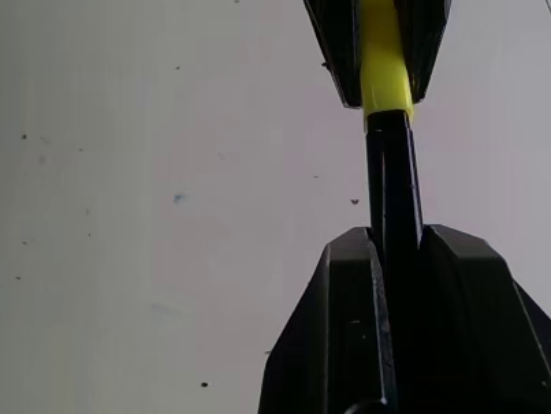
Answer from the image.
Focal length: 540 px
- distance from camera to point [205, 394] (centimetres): 16.1
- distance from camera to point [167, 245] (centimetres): 18.0
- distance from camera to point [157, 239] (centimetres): 18.0
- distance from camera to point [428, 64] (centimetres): 10.6
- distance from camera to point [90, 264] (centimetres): 17.1
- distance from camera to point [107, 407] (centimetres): 15.3
